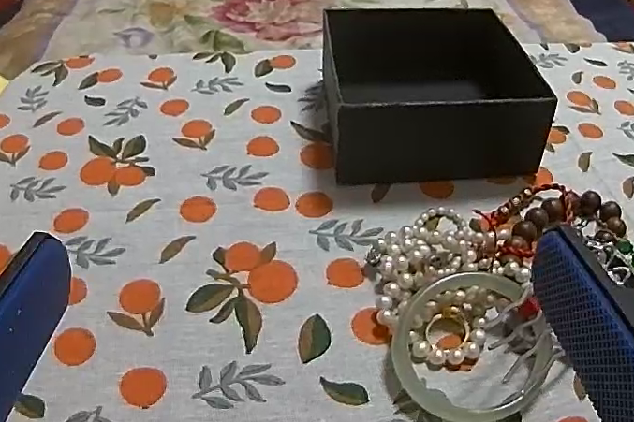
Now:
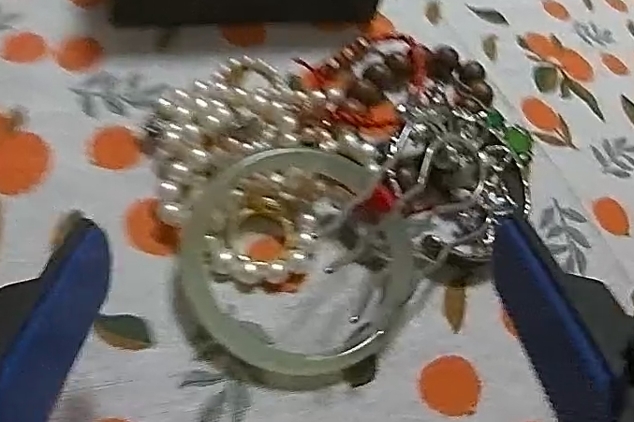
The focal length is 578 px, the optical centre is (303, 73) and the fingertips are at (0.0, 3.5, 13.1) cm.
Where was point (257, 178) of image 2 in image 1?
[446, 293]
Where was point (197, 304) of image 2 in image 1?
[400, 377]
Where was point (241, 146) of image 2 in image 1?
[435, 272]
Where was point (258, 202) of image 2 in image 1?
[446, 310]
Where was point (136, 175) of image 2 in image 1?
[360, 292]
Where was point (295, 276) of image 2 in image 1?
[469, 360]
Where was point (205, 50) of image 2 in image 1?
[409, 201]
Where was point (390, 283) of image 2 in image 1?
[535, 366]
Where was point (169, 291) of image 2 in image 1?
[382, 368]
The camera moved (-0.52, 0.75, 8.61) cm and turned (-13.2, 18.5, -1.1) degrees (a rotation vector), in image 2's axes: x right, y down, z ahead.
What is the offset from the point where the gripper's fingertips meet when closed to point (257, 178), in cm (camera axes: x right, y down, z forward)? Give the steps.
Match in image 1: (446, 293)
Lens distortion: too large to triangulate
Depth by eye ≈ 18.1 cm
Right of the camera = (x - centre x) * depth / focal length = (257 - 303) * 18.1 / 578 = -1.4 cm
Down from the camera = (y - centre y) * depth / focal length = (178 - 73) * 18.1 / 578 = 3.3 cm
Offset = (right, down, depth) - fingertips = (-1.4, 3.3, 18.1) - (0.0, 3.5, 13.1) = (-1.4, -0.2, 5.0) cm
Would closing now pinch that exact spot? no
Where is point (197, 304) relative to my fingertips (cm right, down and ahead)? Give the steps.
Match in image 1: (400, 377)
Lens distortion: too large to triangulate
Depth by eye ≈ 15.1 cm
Right of the camera ≈ -3.0 cm
Down from the camera ≈ 6.5 cm
Offset = (right, down, depth) - fingertips = (-3.0, 6.5, 15.1) - (0.0, 3.5, 13.1) = (-3.0, 3.0, 2.0) cm
Would closing now pinch that exact spot? no
